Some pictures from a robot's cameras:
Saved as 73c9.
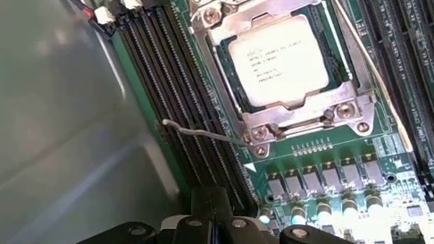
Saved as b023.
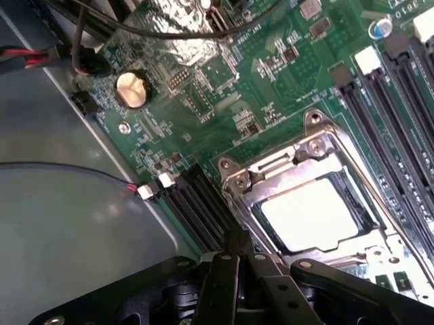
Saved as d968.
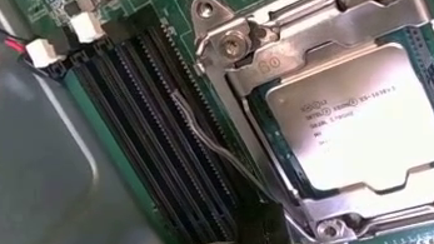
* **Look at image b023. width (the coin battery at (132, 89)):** 2.2 cm
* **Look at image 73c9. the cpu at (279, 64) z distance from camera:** 17.9 cm
